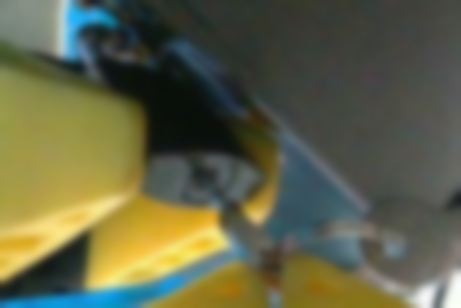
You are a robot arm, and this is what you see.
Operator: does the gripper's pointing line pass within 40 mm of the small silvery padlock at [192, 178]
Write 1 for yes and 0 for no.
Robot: 1
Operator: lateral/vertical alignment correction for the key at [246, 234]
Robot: left 5 mm, up 6 mm
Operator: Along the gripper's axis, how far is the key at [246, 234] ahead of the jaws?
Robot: about 6 mm
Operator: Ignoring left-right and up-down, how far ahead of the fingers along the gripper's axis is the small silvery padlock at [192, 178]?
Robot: about 15 mm
